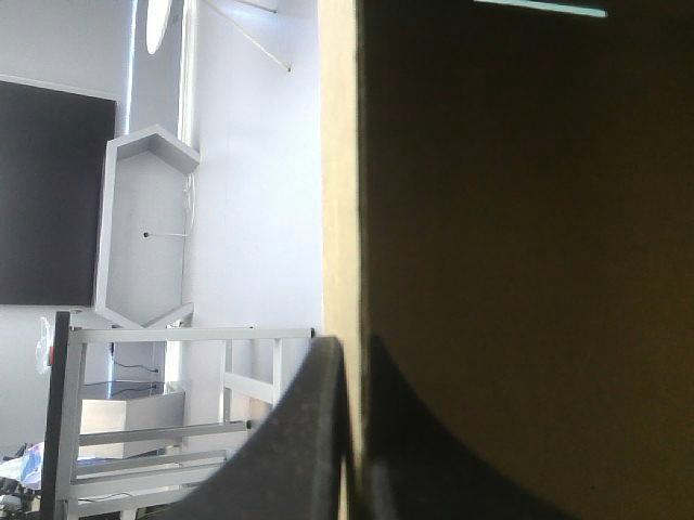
What's the camera's distance to the point at 31,125?
(A) 2.2 metres
(B) 5.1 metres
(C) 3.3 metres
Answer: B
Which is farther out, the point at 69,403 or the point at 20,216?
(A) the point at 20,216
(B) the point at 69,403
Answer: A
Give me the depth of the point at 165,146.
(A) 5.3 metres
(B) 2.7 metres
(C) 3.8 metres
Answer: A
Which has more distance from the camera: the point at 459,502 or the point at 38,290?
(A) the point at 459,502
(B) the point at 38,290
Answer: B
How far apart, point to point, are the point at 38,290 and the point at 20,216?
(A) 0.4 metres
(B) 0.7 metres
Answer: B
